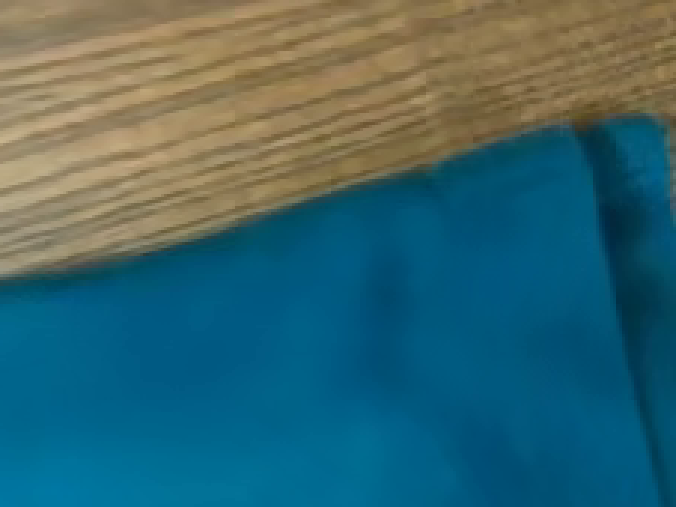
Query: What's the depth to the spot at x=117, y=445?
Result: Roughly 172 millimetres
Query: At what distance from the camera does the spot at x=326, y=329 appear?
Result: Roughly 172 millimetres
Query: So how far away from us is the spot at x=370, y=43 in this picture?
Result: Roughly 176 millimetres
